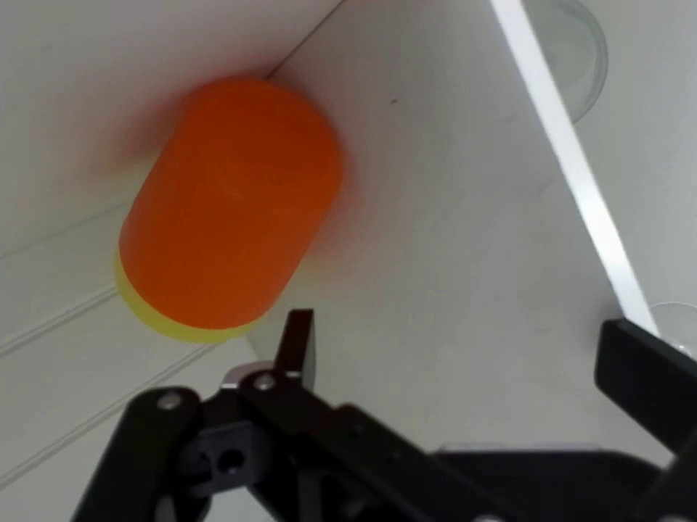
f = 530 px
The camera sees the top shelf at x=456, y=232 at a depth of 7.2 in.
Between the spot at x=235, y=360 and the stacked cups at x=231, y=203, the one lying at greater depth is the spot at x=235, y=360.
From the viewpoint of this photo, the spot at x=89, y=38 is 4.3 in away.
Between the spot at x=278, y=141 and the spot at x=637, y=26, the one closer to the camera is the spot at x=278, y=141.
Relative to the camera, the spot at x=51, y=391 sits at a depth of 12.6 in.
From the viewpoint of this photo, the spot at x=50, y=215 is 10.7 in away.
A string stretched from the spot at x=235, y=360 to the stacked cups at x=231, y=203 would measure 9.3 in.
Judging by eye, the spot at x=462, y=102 is 6.1 in from the camera.
